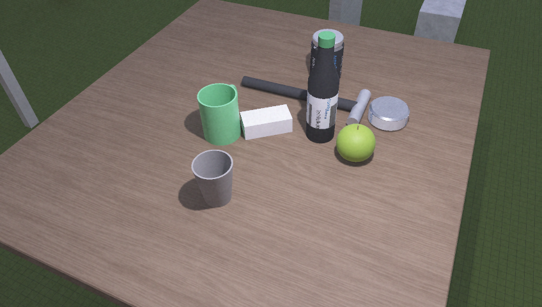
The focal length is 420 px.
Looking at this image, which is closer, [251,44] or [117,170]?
[117,170]

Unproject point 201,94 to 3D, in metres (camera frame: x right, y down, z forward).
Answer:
(-0.142, -0.120, 0.852)

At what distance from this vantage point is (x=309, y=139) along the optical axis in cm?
88.4

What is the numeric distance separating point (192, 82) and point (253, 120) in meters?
0.255

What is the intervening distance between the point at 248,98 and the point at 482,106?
1810mm

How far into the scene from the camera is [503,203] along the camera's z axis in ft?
6.044

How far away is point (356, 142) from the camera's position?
0.787 meters

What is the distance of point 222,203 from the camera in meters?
0.758

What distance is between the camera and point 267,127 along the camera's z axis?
88.1 centimetres

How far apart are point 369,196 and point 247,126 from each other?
282 millimetres

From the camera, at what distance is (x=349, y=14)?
104.17 inches

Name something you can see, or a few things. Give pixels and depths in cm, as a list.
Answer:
- can (388,113): 88.5 cm
- cup (213,168): 76.7 cm
- bottle (323,92): 78.6 cm
- block (266,121): 87.5 cm

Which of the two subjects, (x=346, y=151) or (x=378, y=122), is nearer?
(x=346, y=151)

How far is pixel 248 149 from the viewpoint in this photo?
0.869m

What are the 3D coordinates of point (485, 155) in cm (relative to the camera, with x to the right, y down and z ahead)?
(104.6, 1.1, 205.2)

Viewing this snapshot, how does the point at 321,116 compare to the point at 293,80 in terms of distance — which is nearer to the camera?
the point at 321,116

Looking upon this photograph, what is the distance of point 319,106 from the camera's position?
0.810 metres

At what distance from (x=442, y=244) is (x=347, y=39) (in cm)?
67.4
